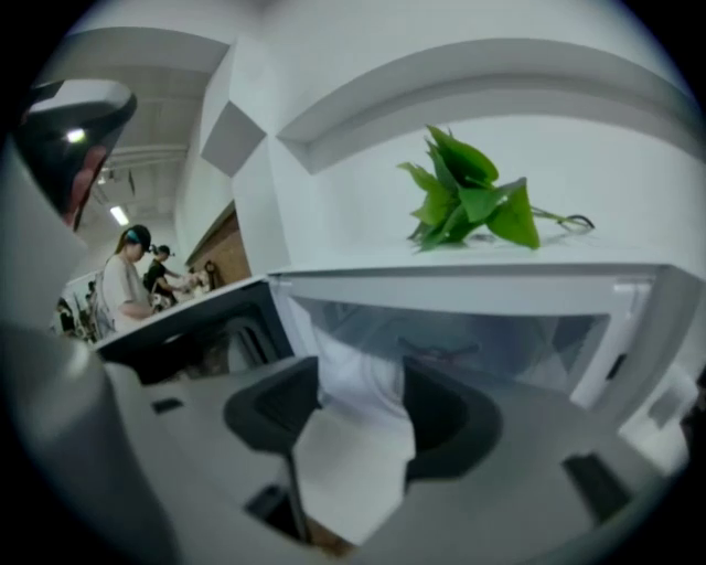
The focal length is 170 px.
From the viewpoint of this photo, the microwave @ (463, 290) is 8.1cm away.
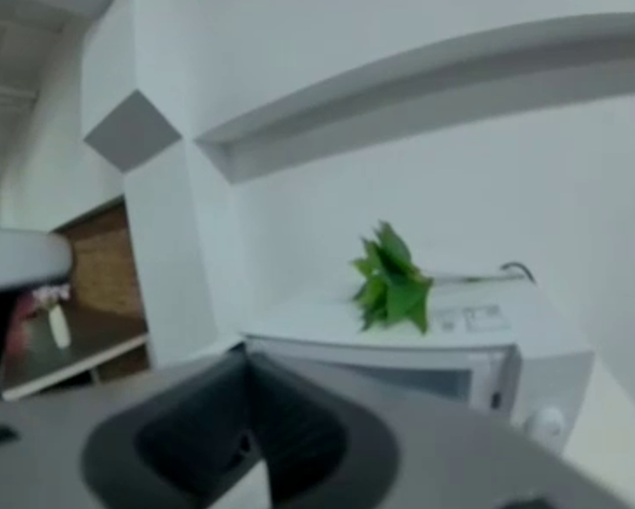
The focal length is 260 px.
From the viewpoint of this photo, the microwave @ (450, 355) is 27.4cm away.
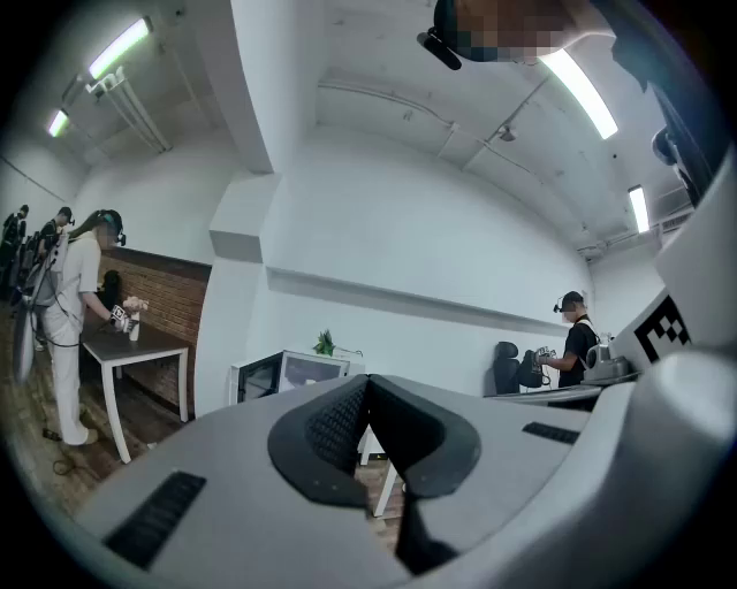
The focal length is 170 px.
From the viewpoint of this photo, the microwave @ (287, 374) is 80.8cm away.
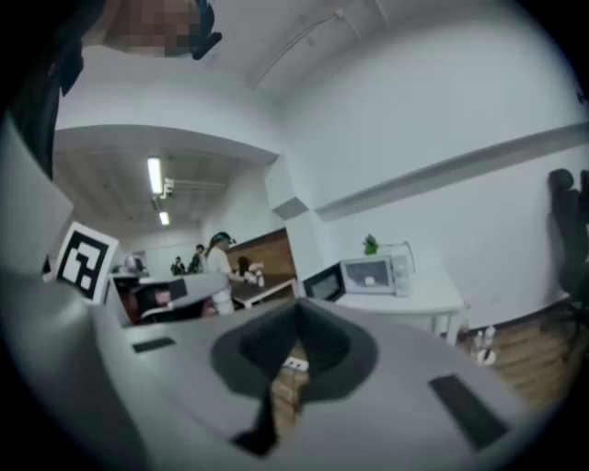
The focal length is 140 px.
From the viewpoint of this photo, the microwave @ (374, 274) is 78.9cm away.
